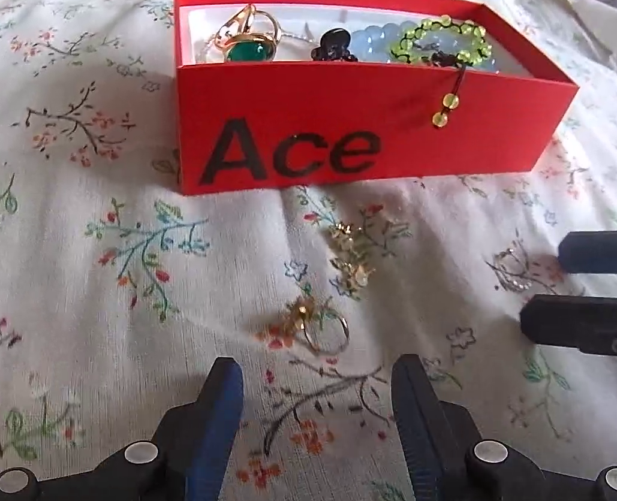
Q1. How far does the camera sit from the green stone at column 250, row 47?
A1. 162 millimetres.

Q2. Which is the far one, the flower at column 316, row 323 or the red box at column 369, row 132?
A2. The red box.

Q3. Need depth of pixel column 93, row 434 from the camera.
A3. 103 millimetres.

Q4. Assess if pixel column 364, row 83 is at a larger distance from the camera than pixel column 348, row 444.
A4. Yes.

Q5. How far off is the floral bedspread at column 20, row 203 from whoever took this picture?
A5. 145 millimetres.

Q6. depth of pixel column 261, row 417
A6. 117 millimetres.

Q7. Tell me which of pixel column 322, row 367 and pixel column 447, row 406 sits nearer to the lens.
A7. Pixel column 447, row 406.

